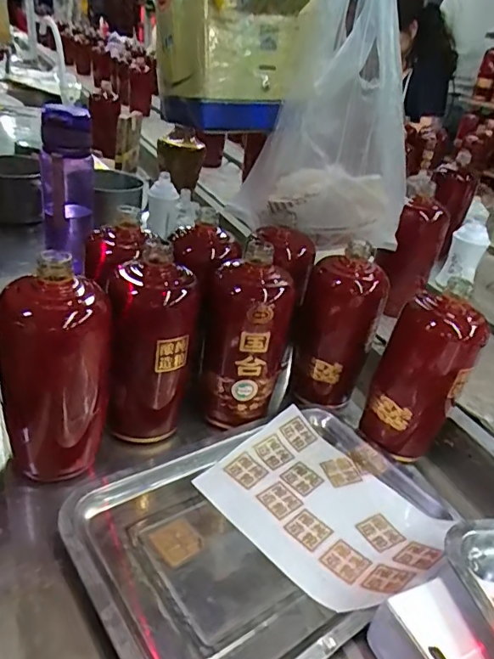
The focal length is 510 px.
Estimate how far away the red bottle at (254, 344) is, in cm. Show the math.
Edges: (259, 237), (234, 428)
Physical size ≈ 19.2 cm
Apparent size = √((259 - 234)² + (428 - 237)²) = 193 px
Distance = focal length · physical size / apparent size = 510 · 19.2 / 193 = 50.7 cm
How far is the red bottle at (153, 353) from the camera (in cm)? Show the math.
Edges: (153, 239), (153, 443)
Physical size ≈ 18.9 cm
Apparent size = 443 - 239 = 204 px
Distance = focal length · physical size / apparent size = 510 · 18.9 / 204 = 47.2 cm
